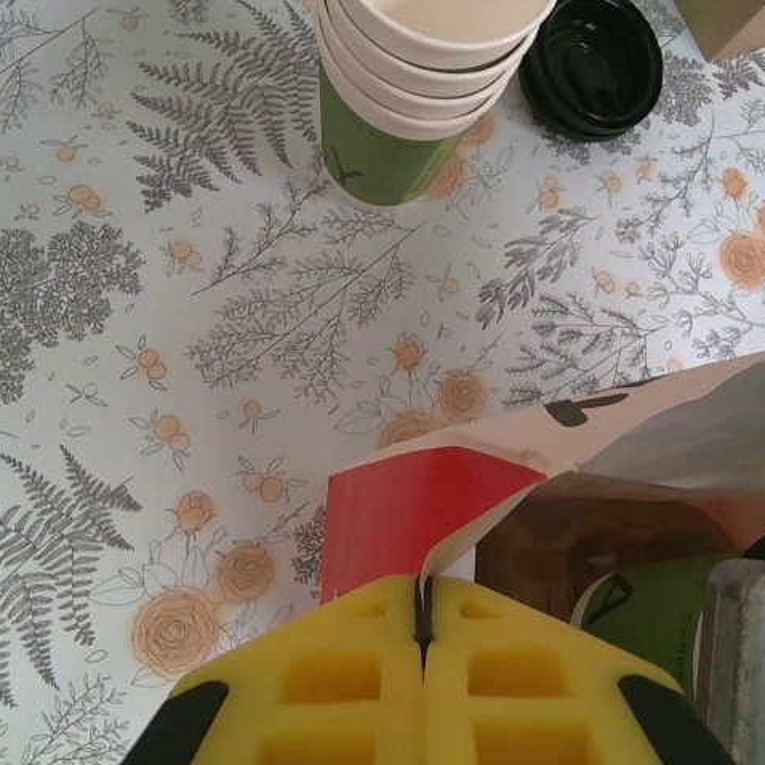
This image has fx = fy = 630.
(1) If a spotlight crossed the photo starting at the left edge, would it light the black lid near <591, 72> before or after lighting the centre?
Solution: After
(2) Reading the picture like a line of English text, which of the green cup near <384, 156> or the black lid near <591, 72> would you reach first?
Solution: The green cup
